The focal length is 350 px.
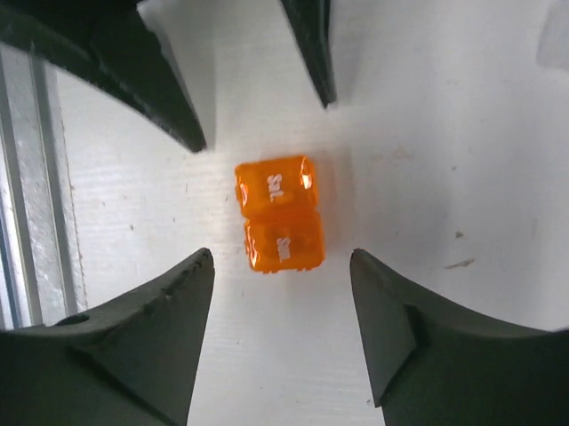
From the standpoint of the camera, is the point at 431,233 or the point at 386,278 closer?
the point at 386,278

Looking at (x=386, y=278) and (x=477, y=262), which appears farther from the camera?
(x=477, y=262)

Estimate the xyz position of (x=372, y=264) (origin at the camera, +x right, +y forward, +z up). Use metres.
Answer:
(0.030, 0.122, -0.017)

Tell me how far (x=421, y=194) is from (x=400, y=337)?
0.369 feet

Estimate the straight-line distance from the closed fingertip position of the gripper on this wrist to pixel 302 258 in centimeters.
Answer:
2.8

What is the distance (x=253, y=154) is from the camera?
0.195 metres

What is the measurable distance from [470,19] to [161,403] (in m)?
0.205

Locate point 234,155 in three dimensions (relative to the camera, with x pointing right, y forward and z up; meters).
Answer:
(-0.029, 0.197, 0.034)

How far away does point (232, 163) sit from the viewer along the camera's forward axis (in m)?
0.198

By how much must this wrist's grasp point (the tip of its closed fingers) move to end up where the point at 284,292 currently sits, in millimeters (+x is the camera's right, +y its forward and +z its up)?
(1, 55, -28)

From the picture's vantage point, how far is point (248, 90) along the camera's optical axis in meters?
0.190

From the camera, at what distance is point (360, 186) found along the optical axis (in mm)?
188

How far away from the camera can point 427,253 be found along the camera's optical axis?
0.187m

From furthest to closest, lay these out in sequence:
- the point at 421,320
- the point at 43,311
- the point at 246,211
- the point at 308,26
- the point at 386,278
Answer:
the point at 43,311, the point at 246,211, the point at 308,26, the point at 386,278, the point at 421,320

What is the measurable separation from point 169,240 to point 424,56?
0.175 m

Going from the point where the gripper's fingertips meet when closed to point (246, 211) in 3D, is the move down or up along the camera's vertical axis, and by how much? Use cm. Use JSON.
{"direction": "up", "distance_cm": 2.0}

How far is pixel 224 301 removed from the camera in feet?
0.696

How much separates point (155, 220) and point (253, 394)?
126 millimetres

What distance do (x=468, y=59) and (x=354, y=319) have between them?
5.91 inches

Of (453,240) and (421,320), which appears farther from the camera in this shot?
(453,240)

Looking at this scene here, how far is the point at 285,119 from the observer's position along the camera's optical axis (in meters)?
0.189

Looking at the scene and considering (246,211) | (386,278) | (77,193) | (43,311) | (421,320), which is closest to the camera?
(421,320)

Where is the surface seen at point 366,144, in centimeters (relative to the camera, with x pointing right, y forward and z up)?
(4.3, 18.4, 3.8)

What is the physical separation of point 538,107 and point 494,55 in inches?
1.32

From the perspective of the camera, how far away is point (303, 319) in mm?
205

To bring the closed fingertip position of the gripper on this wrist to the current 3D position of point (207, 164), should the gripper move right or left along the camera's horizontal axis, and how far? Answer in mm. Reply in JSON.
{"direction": "left", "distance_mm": 44}

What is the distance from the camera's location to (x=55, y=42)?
0.406 ft
